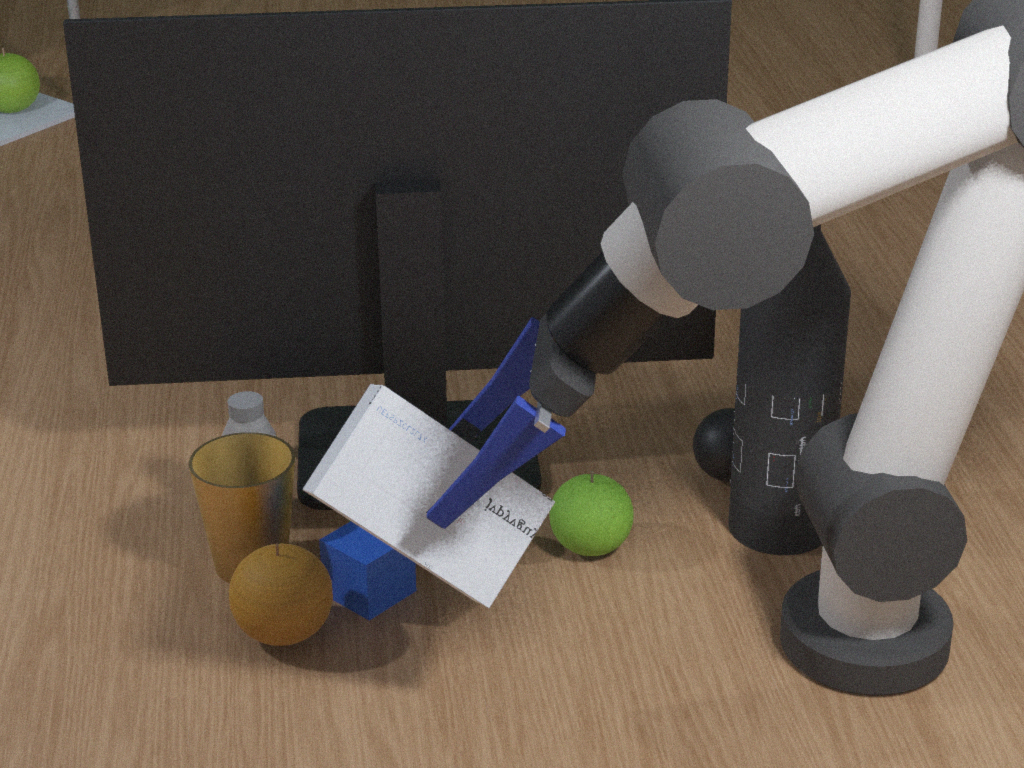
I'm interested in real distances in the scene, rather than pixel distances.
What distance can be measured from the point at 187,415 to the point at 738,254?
2.612 feet

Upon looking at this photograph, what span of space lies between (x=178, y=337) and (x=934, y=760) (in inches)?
29.20

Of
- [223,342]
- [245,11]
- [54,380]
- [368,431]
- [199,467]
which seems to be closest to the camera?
[368,431]

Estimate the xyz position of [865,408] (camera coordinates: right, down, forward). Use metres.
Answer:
(0.262, 0.018, 1.420)

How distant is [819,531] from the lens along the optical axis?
4.774 ft

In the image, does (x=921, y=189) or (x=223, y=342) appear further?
(x=921, y=189)

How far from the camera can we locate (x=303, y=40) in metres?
1.573

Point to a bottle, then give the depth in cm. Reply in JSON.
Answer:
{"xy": [786, 400], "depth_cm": 156.4}

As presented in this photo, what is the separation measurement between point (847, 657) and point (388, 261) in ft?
1.685

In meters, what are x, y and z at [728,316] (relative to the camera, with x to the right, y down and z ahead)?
(0.228, -0.071, 2.022)

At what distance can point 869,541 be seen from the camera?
4.627ft

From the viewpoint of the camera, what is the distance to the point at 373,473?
1375 mm

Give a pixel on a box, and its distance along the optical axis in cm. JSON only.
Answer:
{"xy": [409, 478], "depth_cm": 138.3}

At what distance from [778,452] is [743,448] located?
0.113 ft

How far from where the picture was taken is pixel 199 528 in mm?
1681

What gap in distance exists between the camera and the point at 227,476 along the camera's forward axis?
1.624m

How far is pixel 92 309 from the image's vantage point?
204.6cm

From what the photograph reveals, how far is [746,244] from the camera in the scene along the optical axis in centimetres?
120.5
